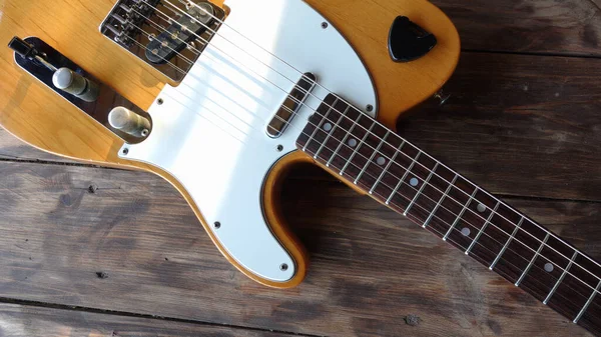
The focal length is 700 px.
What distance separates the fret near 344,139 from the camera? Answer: 62.1 centimeters.
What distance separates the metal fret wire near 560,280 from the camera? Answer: 57.6 centimeters.
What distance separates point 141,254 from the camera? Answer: 73.8 centimeters.
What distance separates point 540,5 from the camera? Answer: 71.5 centimeters.
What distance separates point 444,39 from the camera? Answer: 63.2 centimeters.
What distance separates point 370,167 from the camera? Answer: 61.3 centimeters.
